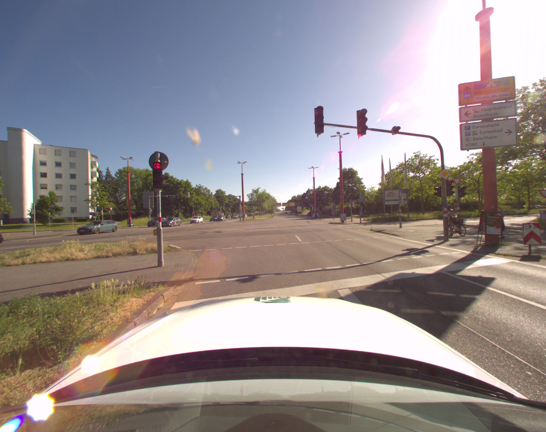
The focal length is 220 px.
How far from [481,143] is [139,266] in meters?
14.1

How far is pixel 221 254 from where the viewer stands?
8.80 meters

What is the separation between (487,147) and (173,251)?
1424cm

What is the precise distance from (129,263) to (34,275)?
224 cm

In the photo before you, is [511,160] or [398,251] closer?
[398,251]

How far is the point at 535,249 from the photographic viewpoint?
806 cm

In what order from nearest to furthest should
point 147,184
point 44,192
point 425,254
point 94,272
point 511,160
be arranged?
point 94,272 → point 425,254 → point 511,160 → point 44,192 → point 147,184

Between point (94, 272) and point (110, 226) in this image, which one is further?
point (110, 226)

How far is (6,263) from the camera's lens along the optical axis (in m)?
7.84

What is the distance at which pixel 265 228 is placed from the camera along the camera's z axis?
915 inches

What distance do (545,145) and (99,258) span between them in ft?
128

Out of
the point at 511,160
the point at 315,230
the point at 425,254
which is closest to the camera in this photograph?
the point at 425,254

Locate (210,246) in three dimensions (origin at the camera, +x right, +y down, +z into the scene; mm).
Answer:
(-3097, 1499, 10968)

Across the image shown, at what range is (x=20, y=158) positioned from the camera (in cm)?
4688

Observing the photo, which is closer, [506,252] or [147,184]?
[506,252]

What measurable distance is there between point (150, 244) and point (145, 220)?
165 feet

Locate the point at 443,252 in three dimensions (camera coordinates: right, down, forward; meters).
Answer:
(6.35, 1.34, 8.40)

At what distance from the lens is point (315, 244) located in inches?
439

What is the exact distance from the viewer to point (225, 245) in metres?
11.3

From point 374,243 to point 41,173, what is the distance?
2879 inches

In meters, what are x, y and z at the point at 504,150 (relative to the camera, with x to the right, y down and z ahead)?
(25.13, -6.98, 24.44)

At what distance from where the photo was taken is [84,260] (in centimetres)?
834

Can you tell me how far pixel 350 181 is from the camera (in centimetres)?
6387
